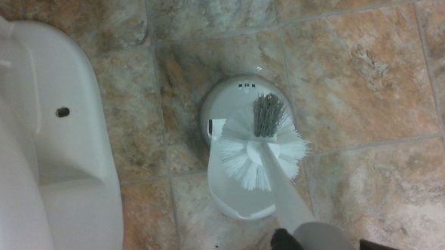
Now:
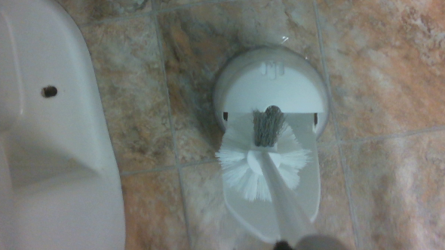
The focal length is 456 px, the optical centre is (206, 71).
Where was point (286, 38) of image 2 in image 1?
[260, 68]
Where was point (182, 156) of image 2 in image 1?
[174, 167]
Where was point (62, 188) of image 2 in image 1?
[74, 189]
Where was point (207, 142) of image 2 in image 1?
[195, 155]
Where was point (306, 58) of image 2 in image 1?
[276, 85]
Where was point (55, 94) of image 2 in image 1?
[67, 114]
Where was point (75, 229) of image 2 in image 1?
[84, 223]
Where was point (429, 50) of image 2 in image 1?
[373, 78]
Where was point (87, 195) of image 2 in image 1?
[93, 197]
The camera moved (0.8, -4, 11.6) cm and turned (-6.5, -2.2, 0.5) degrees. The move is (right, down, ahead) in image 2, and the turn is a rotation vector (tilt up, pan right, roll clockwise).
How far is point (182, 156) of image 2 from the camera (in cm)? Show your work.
In image 1: (174, 167)
Lens distortion: small
Without the rotation = (174, 167) rotated by (6.5, 2.2, -0.5) degrees = (193, 114)
Shift in y = 114 − 156 = -42 px
Pixels from centre = 114 − 71 = 43 px
Depth = (focal length × move down − pixels from centre × move ahead) / shift = (456 × (-4) − 43 × 11.6) / (-42) = (-1824 − 498.8) / (-42) = -2322.8 / (-42) = 55.3 cm
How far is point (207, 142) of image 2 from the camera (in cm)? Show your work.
In image 1: (195, 155)
Lens distortion: small
Without the rotation = (195, 155) rotated by (6.5, 2.2, -0.5) degrees = (213, 102)
Shift in y = 102 − 142 = -40 px
Pixels from centre = 102 − 71 = 31 px
Depth = (focal length × move down − pixels from centre × move ahead) / shift = (456 × (-4) − 31 × 11.6) / (-40) = (-1824 − 359.6) / (-40) = -2183.6 / (-40) = 54.6 cm
